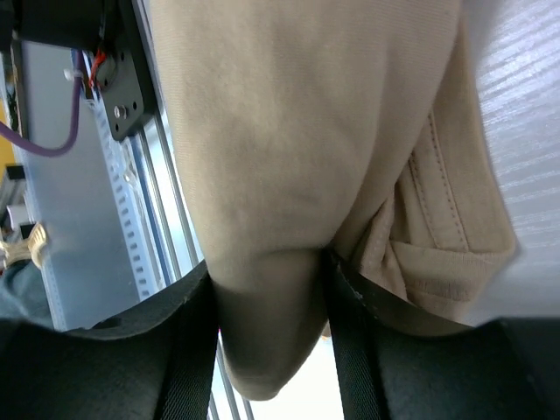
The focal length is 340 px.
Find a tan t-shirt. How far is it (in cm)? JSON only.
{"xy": [289, 131], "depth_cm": 9.3}
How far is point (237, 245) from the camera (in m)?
0.101
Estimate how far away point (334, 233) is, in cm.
11.9
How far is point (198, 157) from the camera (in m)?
0.097
